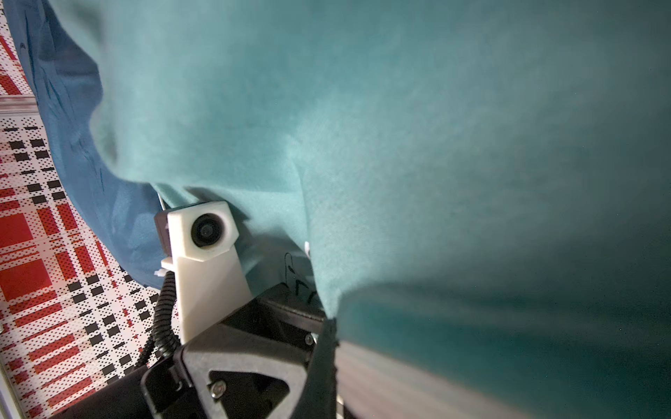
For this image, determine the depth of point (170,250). Approx. 5.7 inches.
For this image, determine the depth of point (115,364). Approx. 24.2 inches.
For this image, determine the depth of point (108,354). Approx. 24.1 inches.
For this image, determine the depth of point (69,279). Approx. 23.5 inches.
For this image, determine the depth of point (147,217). Approx. 10.9 inches.
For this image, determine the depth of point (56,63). Approx. 11.1 inches.
